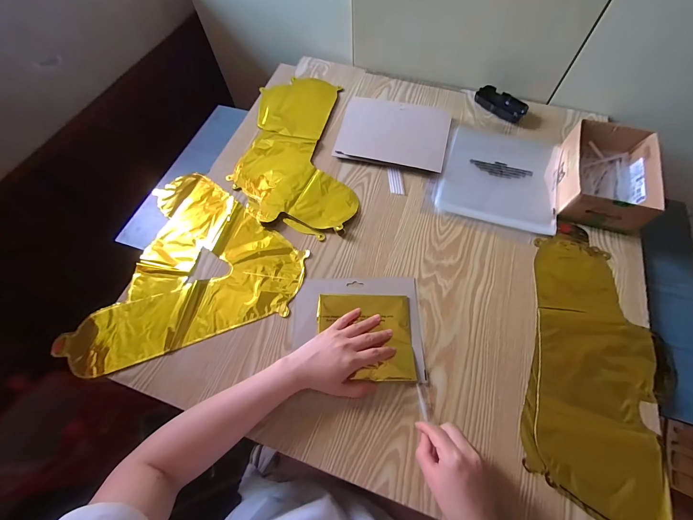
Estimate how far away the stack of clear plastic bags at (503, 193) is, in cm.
57.8
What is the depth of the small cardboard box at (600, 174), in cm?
53.1
